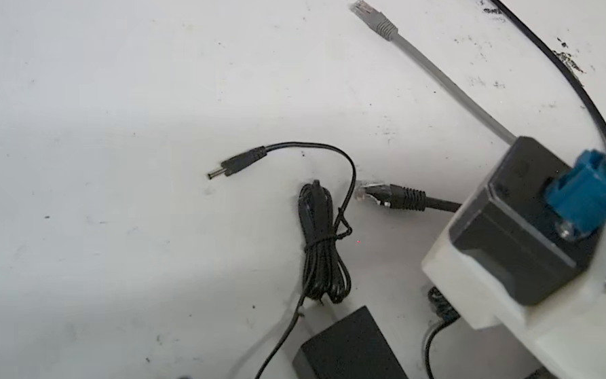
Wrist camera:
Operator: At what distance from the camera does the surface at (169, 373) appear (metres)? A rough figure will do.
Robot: 0.21 metres
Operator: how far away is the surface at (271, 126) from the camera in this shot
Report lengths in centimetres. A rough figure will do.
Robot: 29 centimetres
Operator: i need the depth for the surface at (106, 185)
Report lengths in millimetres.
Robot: 250 millimetres
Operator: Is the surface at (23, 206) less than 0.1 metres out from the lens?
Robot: No
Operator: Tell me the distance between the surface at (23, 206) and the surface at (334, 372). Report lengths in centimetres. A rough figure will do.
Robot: 16 centimetres
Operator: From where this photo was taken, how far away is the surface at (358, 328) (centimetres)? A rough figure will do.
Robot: 21 centimetres
